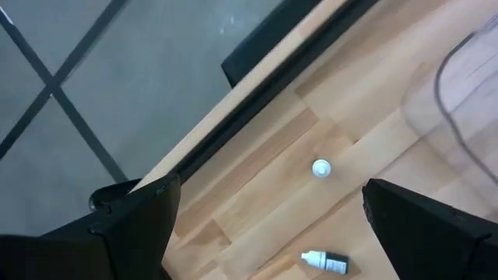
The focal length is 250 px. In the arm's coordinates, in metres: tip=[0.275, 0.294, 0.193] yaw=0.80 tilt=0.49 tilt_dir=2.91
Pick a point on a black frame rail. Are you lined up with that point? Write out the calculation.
Black frame rail: pixel (267, 91)
Where the gripper would land: (302, 170)
Offset right in the image: about -0.035 m
Offset up in the image: about 0.085 m
Image right, in the arm's axes = (cos(yaw), sin(yaw)) = (cos(0.80), sin(0.80)) = (0.697, 0.717)
Image up, in the arm's axes = (-sin(yaw), cos(yaw)) = (-0.717, 0.697)
Move = offset right * image right + offset up * image up = -0.035 * (0.697, 0.717) + 0.085 * (-0.717, 0.697) = (-0.085, 0.034) m
New position = tip + move = (0.275, 0.294) + (-0.085, 0.034) = (0.190, 0.328) m
Length of the move = sqrt((-0.085)^2 + 0.034^2) = 0.092 m
Lined up (within 0.02 m)? 0.092 >= 0.02, so no
